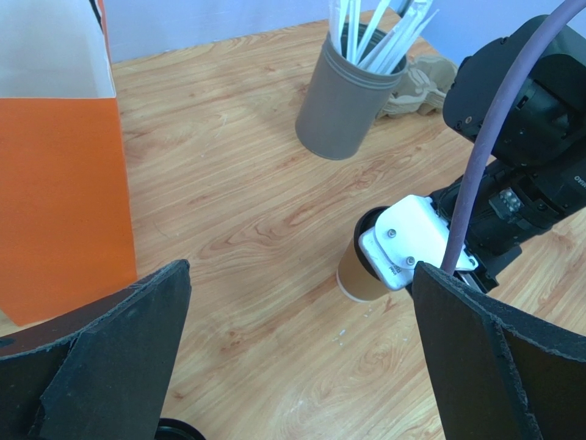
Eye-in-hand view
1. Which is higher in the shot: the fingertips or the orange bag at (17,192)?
In the shot, the orange bag at (17,192) appears higher than the fingertips.
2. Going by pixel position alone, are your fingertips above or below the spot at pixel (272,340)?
In the shot, the fingertips are above the spot at pixel (272,340).
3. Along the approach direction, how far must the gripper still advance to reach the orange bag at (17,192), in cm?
Something like 8 cm.
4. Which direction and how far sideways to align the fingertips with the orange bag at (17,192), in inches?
Roughly 7 in to the left.
